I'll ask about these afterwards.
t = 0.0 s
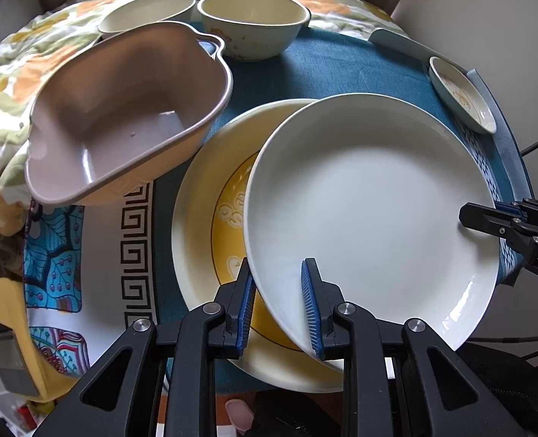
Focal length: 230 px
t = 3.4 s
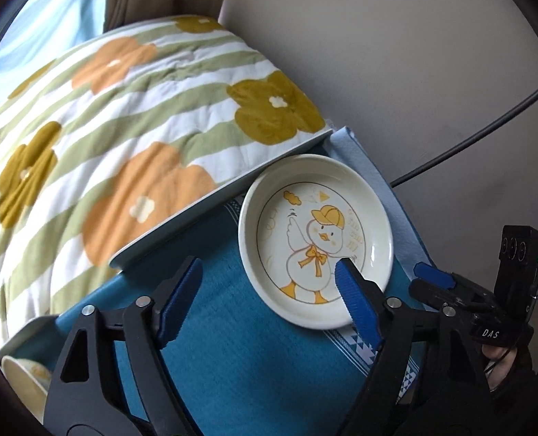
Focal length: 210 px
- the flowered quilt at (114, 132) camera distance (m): 0.327
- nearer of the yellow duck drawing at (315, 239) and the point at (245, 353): point at (245, 353)
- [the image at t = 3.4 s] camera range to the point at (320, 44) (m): 0.495
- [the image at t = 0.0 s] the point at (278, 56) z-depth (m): 0.218
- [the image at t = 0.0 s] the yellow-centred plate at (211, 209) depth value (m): 0.143
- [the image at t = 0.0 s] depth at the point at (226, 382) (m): 0.126
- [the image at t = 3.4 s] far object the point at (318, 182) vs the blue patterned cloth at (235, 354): point at (318, 182)
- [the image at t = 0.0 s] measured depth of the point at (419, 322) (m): 0.064
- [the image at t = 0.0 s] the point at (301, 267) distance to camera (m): 0.115
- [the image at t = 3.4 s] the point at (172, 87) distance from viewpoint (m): 0.417
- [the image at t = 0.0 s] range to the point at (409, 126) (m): 0.138
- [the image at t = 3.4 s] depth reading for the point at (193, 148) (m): 0.395
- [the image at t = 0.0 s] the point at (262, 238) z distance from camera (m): 0.115
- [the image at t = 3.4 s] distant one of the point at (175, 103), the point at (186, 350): point at (175, 103)
